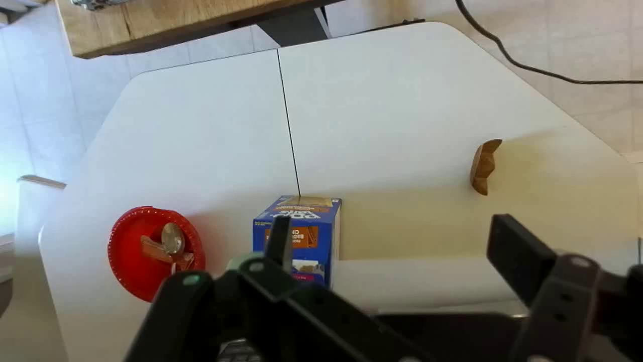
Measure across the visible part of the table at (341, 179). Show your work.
Actual size ≈ 84.5 cm
Edge pixels: (45, 226), (598, 140)
Size in the image = √((598 − 45)² + (226 − 140)²) = 560 px
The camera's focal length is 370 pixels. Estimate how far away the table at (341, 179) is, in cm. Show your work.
Depth = focal length × actual size / size in the image = 370 × 84.5 / 560 = 55.8 cm
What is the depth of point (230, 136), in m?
0.55
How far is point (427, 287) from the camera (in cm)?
54.5
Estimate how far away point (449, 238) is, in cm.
53.0
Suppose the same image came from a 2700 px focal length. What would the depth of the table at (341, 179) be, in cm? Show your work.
Depth = focal length × actual size / size in the image = 2700 × 84.5 / 560 = 407.4 cm
